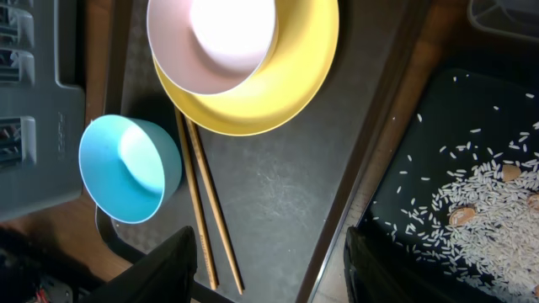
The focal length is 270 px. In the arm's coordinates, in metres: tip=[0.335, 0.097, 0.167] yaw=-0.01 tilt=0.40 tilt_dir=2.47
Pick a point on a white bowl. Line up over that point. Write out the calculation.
White bowl: at (212, 36)
Going straight down, the gripper lands at: (326, 154)
Offset right in the picture ≈ -0.115 m
Offset up in the picture ≈ 0.113 m
Picture right, in the arm's axes = (cos(yaw), sin(yaw)) = (cos(-0.01), sin(-0.01)) = (1.000, -0.010)
Picture up, in the arm's axes = (-sin(yaw), cos(yaw)) = (0.010, 1.000)
Move = offset right × picture right + offset up × picture up = -0.115 × (1.000, -0.010) + 0.113 × (0.010, 1.000) = (-0.114, 0.114) m
Target = tip + move = (0.335, 0.097) + (-0.114, 0.114) = (0.221, 0.211) m
Length of the move = √((-0.114)² + 0.114²) = 0.161 m
Lined up before moving (within 0.02 m)? 0.161 ≥ 0.02, so no
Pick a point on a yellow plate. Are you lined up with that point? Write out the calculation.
Yellow plate: at (244, 112)
Going straight down, the gripper lands at: (326, 154)
Offset right in the picture ≈ -0.082 m
Offset up in the picture ≈ 0.039 m
Picture right, in the arm's axes = (cos(yaw), sin(yaw)) = (cos(-0.01), sin(-0.01)) = (1.000, -0.010)
Picture up, in the arm's axes = (-sin(yaw), cos(yaw)) = (0.010, 1.000)
Move = offset right × picture right + offset up × picture up = -0.082 × (1.000, -0.010) + 0.039 × (0.010, 1.000) = (-0.082, 0.040) m
Target = tip + move = (0.335, 0.097) + (-0.082, 0.040) = (0.253, 0.137) m
Length of the move = √((-0.082)² + 0.040²) = 0.091 m
Lined up (within 0.02 m)? 0.091 ≥ 0.02, so no
